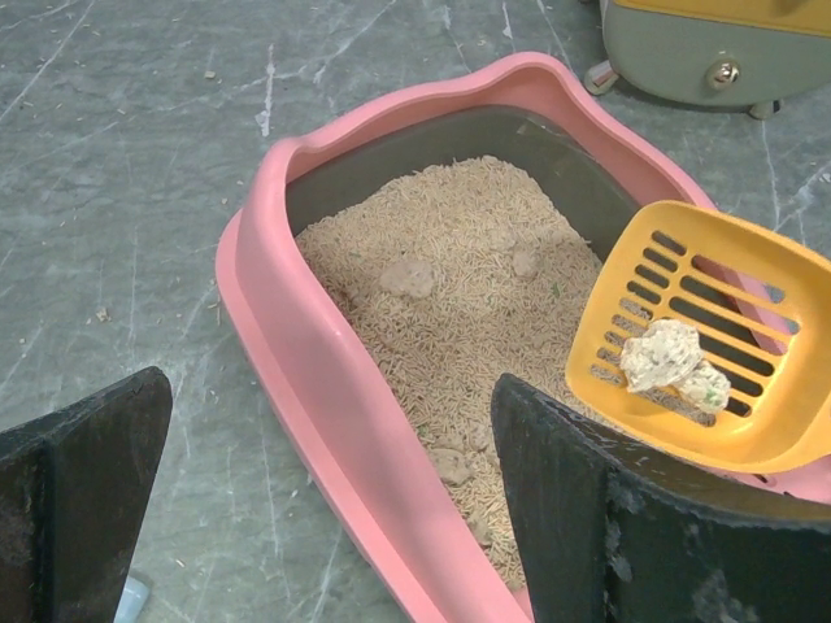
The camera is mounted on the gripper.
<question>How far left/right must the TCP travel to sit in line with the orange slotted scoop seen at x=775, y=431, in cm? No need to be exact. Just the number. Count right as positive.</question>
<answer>19</answer>
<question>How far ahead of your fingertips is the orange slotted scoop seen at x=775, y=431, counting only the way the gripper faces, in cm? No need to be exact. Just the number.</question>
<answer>4</answer>
